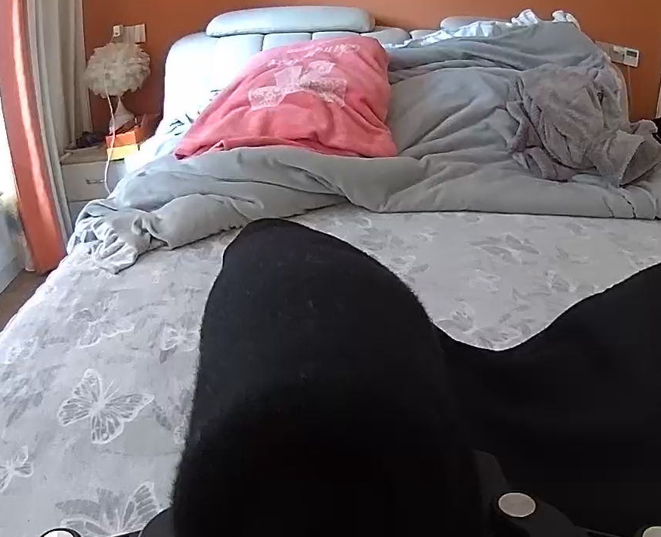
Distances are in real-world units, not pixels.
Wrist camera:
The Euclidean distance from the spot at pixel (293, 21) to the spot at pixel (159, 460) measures 161.9 centimetres.
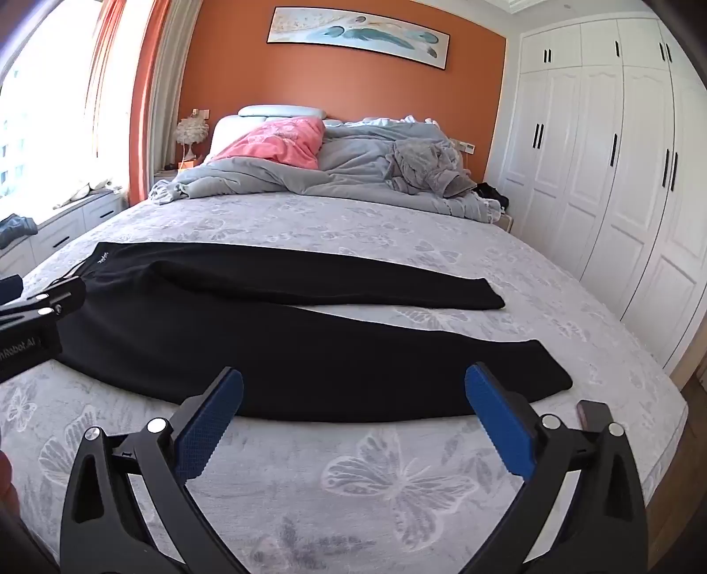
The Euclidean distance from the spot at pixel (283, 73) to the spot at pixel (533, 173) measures 209.8 centimetres.
